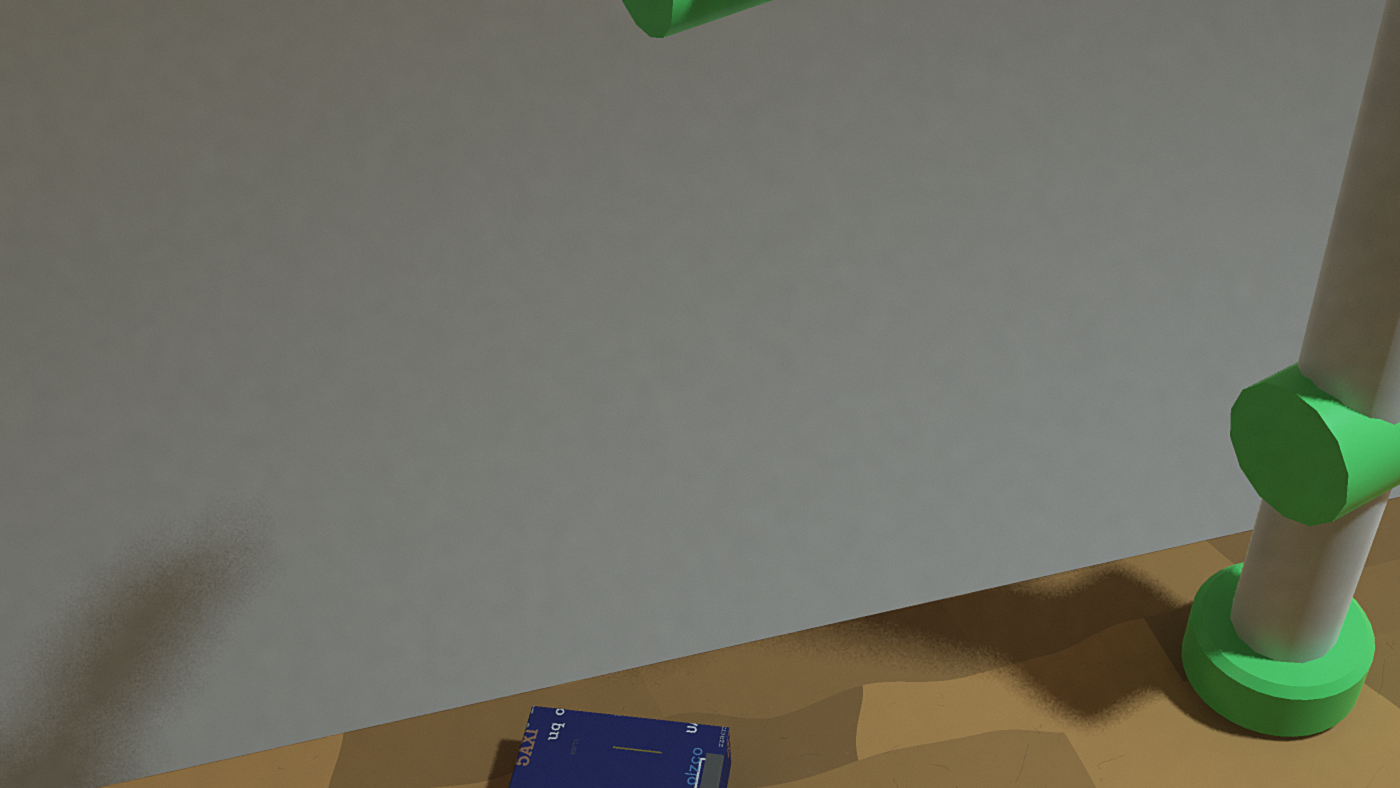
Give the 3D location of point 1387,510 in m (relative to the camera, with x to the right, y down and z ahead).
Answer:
(0.344, 0.058, 0.803)

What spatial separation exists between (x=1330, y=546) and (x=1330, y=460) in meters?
0.063

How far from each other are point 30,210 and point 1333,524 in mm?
2256

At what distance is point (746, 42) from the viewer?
2.725 metres

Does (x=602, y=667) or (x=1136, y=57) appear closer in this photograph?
(x=602, y=667)

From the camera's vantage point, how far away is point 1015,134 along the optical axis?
2491 millimetres

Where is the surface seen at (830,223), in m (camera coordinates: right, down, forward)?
(0.191, -0.249, 2.347)

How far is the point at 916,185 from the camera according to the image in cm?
240.6

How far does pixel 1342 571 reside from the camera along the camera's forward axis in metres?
0.655

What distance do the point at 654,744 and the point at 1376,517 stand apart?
1.016 feet

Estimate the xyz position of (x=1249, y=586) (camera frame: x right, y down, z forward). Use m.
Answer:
(0.235, 0.082, 0.687)

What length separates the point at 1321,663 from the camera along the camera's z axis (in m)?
0.694

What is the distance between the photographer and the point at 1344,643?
0.701m

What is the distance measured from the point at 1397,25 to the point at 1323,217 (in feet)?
6.316

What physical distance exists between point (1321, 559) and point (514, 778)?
0.344 meters

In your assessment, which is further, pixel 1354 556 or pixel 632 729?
pixel 632 729

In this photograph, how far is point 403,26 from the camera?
281.7cm

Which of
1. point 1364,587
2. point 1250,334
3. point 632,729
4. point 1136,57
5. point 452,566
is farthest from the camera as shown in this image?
point 1136,57

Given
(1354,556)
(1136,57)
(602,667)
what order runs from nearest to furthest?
(1354,556) → (602,667) → (1136,57)

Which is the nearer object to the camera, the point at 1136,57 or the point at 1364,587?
the point at 1364,587

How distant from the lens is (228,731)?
173.9 cm

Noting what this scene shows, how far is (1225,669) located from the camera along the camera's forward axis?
2.290 ft

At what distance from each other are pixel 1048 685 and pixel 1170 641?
65mm
